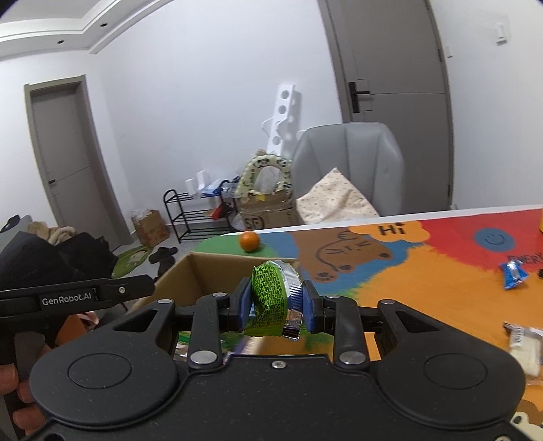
Q1. Can you tell me which is farther away, point (x=336, y=195) or point (x=137, y=83)? Reply in plain English.
A1. Farther: point (x=137, y=83)

Q2. Point (x=124, y=176) nearer to the lens than point (x=212, y=43)? Write 1 for yes and 0 for no.
A2. 0

Q3. hey which is further back, point (x=302, y=167) or point (x=358, y=322)
Reply in plain English.
A3. That's point (x=302, y=167).

Q4. Guess how far point (x=331, y=149) is from the lens. [centimetres] No need to be exact. Reply in plain English.
A4. It's 103 centimetres away.

